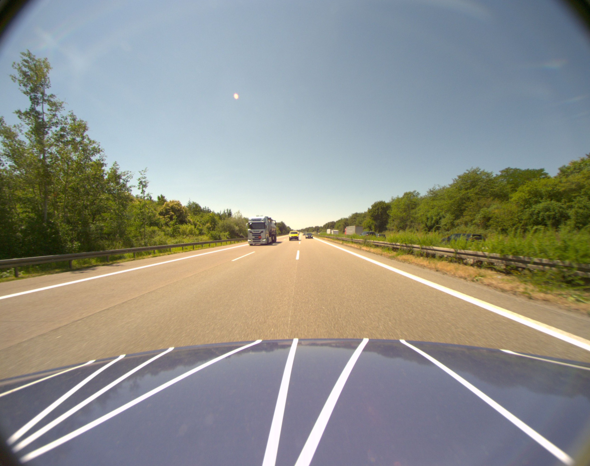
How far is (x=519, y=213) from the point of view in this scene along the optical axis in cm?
2641

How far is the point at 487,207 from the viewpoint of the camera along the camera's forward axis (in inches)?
1290

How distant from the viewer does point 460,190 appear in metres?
40.1

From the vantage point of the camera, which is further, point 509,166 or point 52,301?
point 509,166

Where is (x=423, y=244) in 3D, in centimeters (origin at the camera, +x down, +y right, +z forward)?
(47, 648, 1057)

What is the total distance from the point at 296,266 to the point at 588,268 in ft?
28.1

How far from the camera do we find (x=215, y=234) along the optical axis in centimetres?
3650

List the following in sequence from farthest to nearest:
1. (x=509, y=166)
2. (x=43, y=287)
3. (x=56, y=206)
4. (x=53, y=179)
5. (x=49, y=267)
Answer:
(x=509, y=166) > (x=56, y=206) > (x=53, y=179) > (x=49, y=267) > (x=43, y=287)

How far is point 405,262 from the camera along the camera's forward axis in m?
10.4

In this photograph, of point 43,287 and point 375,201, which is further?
point 375,201

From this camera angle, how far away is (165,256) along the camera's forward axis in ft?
53.1

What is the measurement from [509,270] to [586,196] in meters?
25.4

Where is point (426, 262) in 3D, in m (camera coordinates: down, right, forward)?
(1.27, 6.01, 9.53)

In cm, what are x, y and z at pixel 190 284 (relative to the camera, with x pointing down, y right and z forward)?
(167, -362, 713)

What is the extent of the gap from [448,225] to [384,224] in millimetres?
33207

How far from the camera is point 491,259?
6691mm

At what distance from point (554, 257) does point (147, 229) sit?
34.5 meters

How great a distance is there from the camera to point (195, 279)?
25.9ft

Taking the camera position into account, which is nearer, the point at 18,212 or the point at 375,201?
the point at 18,212

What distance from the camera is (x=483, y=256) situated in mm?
7039

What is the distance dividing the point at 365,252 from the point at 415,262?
6.41 meters

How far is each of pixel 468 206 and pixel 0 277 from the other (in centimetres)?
5635

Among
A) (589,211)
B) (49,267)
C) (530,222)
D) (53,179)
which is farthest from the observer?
(530,222)
